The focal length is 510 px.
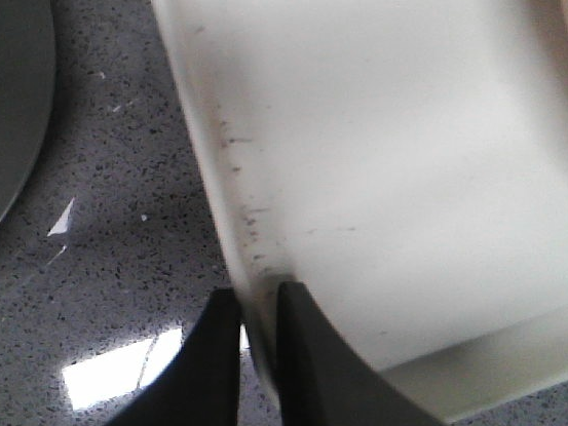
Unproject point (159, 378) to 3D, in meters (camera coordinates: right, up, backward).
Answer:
(-0.020, -0.026, -0.081)

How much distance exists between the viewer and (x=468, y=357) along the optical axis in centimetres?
14.1

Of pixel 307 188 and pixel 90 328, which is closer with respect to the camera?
pixel 307 188

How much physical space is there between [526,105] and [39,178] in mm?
202

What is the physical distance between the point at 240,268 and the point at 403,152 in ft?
0.170

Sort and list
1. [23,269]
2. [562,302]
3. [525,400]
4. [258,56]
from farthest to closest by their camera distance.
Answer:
[525,400] → [23,269] → [562,302] → [258,56]

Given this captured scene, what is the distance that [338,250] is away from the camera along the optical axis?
134mm

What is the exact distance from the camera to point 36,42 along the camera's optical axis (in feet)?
0.699

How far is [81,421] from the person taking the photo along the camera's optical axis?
0.237 metres

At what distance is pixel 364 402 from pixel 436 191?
7.6cm

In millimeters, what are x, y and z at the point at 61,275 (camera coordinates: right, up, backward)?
(-104, -29, -235)

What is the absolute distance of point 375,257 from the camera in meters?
0.135

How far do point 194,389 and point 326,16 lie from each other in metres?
0.095

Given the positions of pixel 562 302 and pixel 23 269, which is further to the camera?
pixel 23 269

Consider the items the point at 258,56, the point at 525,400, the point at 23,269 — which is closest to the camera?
the point at 258,56

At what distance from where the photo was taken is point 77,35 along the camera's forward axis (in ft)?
0.766

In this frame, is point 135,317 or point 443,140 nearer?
point 443,140

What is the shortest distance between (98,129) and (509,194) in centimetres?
17.9

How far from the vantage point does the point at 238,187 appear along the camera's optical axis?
0.128 m

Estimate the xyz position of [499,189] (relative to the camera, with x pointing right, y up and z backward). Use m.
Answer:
(0.057, 0.006, -0.140)

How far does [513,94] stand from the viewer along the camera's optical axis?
0.138m

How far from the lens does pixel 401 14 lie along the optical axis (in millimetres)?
131

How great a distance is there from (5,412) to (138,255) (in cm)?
9.2
